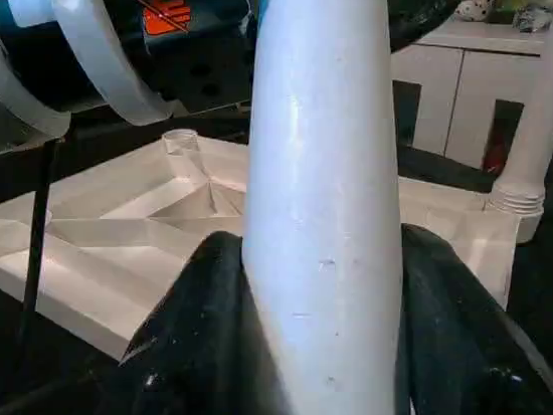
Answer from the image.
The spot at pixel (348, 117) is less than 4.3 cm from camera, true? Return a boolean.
False
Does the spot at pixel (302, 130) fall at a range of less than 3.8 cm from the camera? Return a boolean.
False
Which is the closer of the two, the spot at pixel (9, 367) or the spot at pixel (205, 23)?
The spot at pixel (205, 23).
